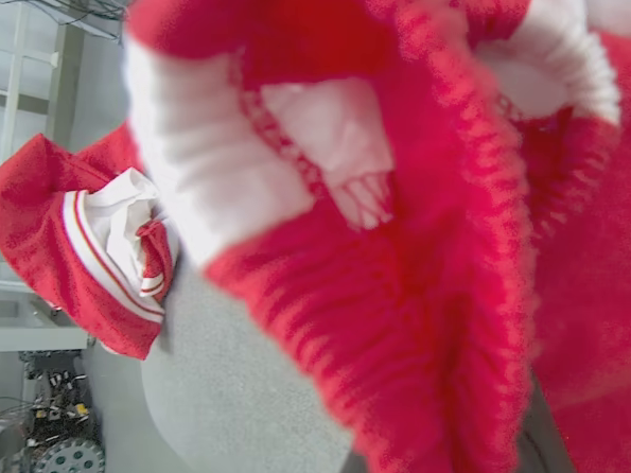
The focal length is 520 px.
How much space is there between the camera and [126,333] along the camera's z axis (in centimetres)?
47.7

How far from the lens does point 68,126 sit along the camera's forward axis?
331.7cm

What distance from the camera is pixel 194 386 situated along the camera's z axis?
433 mm

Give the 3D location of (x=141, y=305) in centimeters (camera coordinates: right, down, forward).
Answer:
(-14.3, 6.0, 48.7)

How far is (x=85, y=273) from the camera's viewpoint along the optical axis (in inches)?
18.20

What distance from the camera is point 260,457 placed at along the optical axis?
337 millimetres

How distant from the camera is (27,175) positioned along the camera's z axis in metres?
0.48

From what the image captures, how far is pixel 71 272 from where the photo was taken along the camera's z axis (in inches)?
18.36

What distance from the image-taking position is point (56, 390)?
2.71 m

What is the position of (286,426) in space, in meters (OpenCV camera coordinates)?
(-0.017, 0.111, 0.309)

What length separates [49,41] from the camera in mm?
3278
